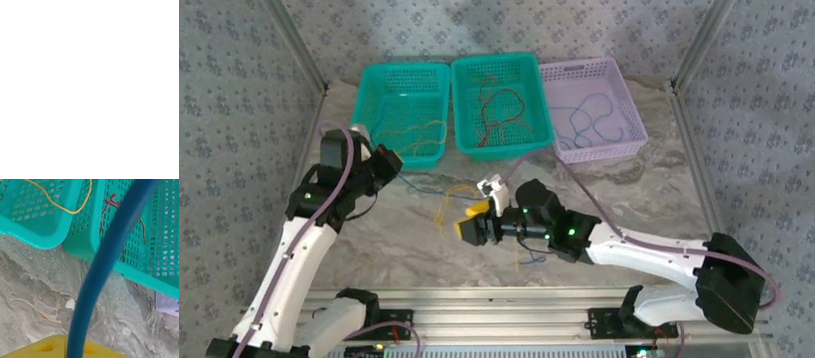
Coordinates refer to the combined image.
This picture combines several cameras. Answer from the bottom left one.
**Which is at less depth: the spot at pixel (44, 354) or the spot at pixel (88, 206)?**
the spot at pixel (44, 354)

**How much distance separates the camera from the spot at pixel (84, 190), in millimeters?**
352 mm

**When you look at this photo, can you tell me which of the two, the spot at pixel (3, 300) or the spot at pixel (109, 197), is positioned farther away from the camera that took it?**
the spot at pixel (109, 197)

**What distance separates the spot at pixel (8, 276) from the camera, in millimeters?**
340 mm

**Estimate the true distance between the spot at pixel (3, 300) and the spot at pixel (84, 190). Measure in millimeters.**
177 mm

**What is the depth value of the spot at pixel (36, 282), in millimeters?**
368 mm

